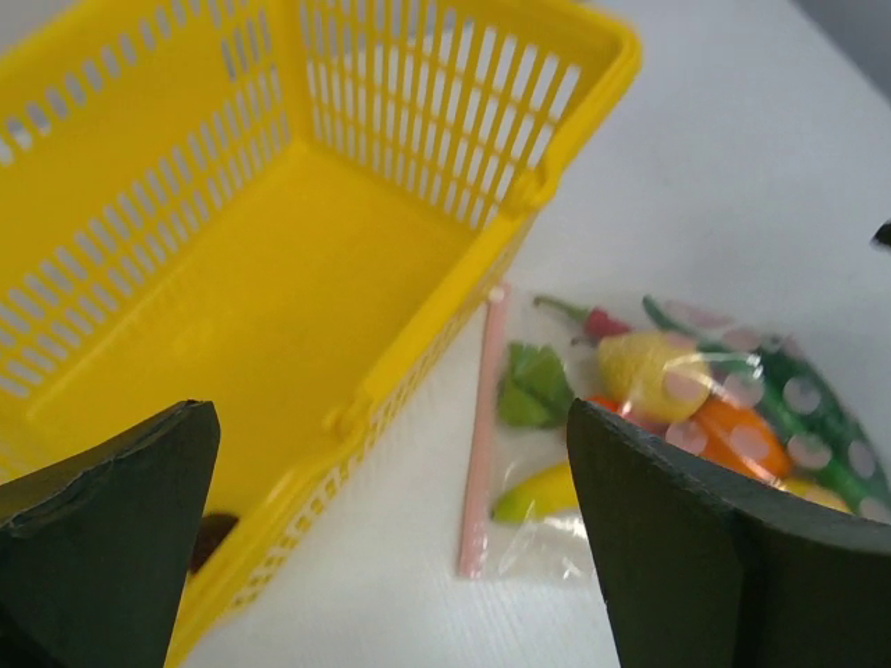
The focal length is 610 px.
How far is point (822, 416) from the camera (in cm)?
41.2
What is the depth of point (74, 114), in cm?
41.6
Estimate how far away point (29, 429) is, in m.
0.492
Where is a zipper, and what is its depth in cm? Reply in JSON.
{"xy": [481, 448], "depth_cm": 49.2}
